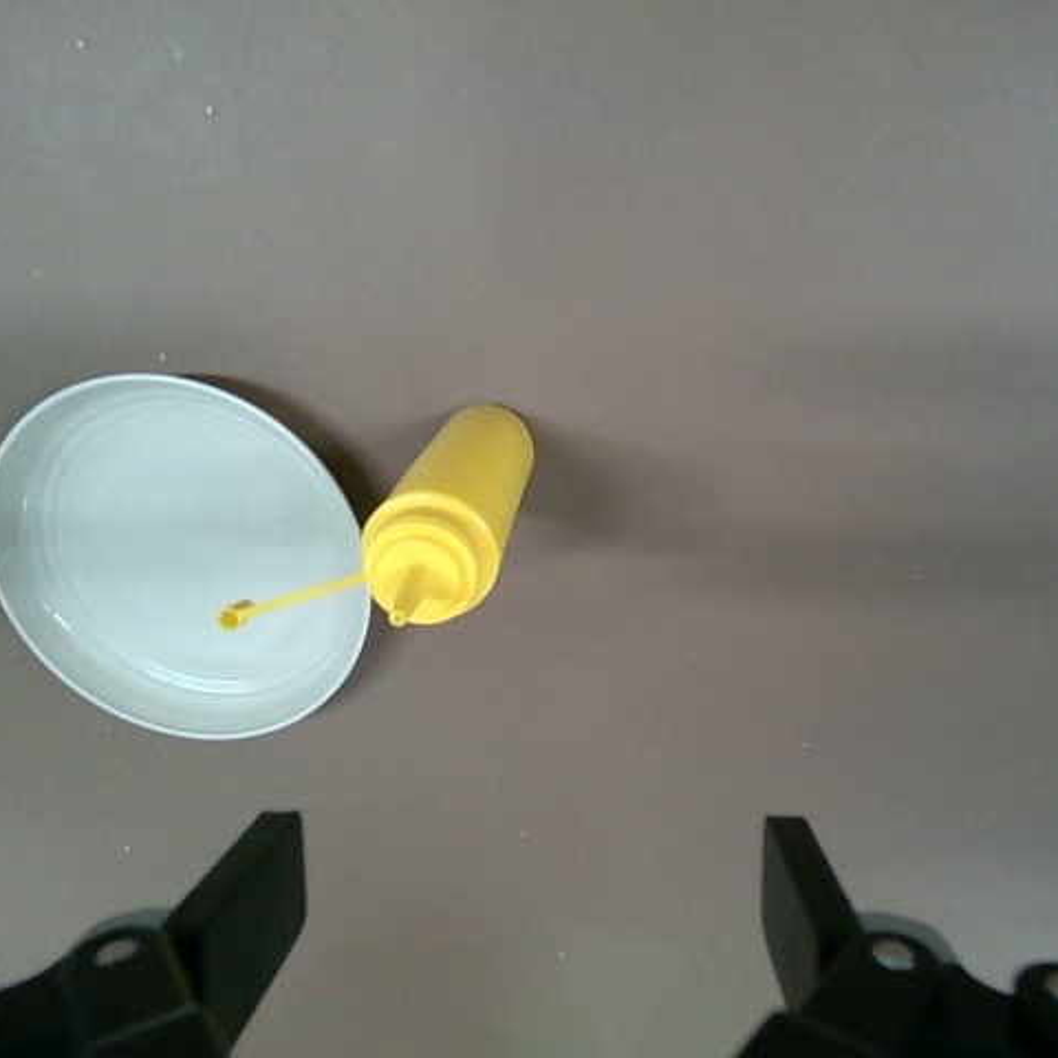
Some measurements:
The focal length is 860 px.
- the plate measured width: 7.8 in
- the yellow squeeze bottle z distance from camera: 11.2 in
